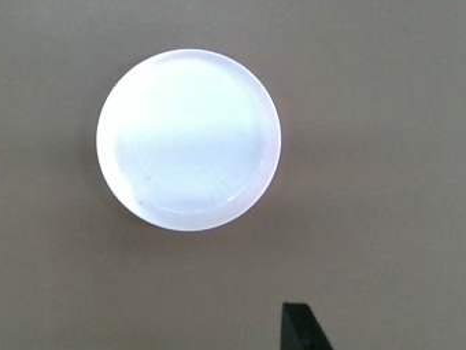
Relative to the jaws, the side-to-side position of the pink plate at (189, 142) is 4 centimeters to the right.
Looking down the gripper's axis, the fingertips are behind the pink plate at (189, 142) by 38 centimeters.
